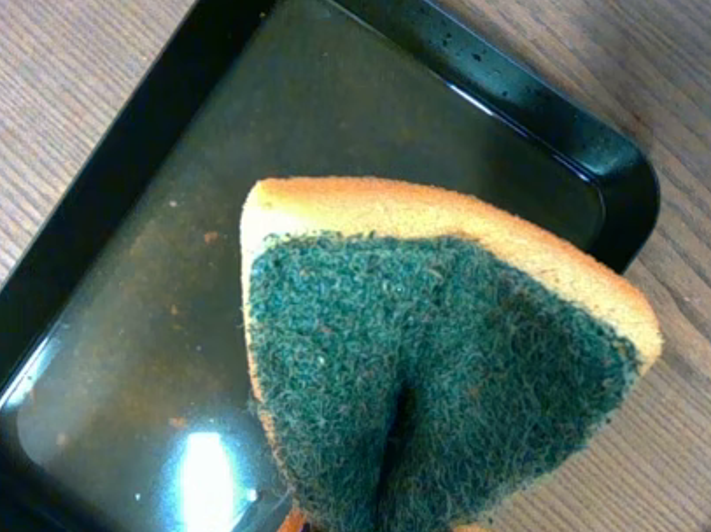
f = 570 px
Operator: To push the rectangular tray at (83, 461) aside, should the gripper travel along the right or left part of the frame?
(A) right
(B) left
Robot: (B) left
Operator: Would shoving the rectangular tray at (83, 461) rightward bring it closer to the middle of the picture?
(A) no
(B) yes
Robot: (B) yes
